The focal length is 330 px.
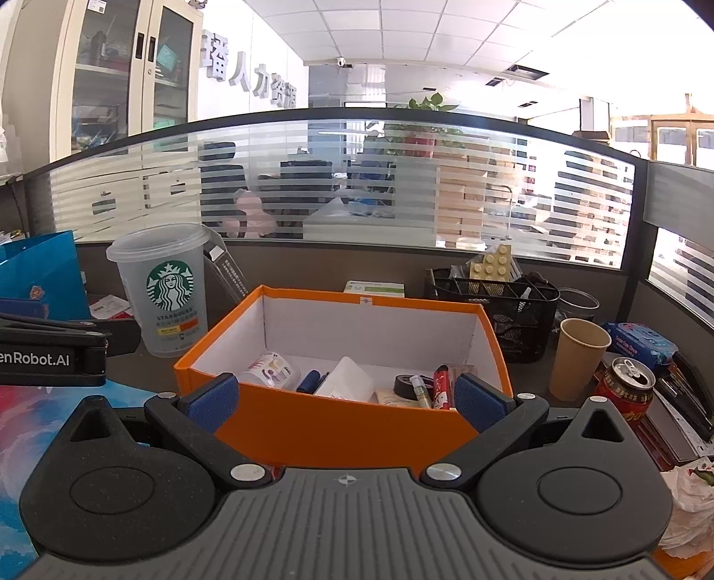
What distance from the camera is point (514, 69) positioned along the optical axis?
138.49 inches

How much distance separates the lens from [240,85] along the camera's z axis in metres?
2.380

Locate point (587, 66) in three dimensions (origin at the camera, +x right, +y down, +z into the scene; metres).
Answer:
(3.078, -2.912, 2.591)

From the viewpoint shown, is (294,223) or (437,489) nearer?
(437,489)

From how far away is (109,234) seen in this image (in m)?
0.607

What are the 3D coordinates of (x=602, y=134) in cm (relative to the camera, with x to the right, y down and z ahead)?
(359.1, -224.2, 317.8)

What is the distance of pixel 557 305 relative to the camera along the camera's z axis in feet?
1.488

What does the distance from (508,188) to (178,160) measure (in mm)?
576

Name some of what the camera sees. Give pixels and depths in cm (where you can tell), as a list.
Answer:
- brown paper cup (578,357): 33.2 cm
- opened red can (627,393)
- black mesh organiser (496,308)

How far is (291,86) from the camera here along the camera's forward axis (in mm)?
3675

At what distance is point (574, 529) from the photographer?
0.111ft

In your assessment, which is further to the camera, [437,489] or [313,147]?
[313,147]

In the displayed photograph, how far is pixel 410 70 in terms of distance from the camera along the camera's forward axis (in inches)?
164.29

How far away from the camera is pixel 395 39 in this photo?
3.132m

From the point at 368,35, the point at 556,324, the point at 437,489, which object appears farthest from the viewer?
the point at 368,35

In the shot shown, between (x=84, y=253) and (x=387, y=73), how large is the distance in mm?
5032

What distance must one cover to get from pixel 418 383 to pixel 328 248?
29.1 cm

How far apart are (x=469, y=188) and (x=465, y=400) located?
17.60 inches
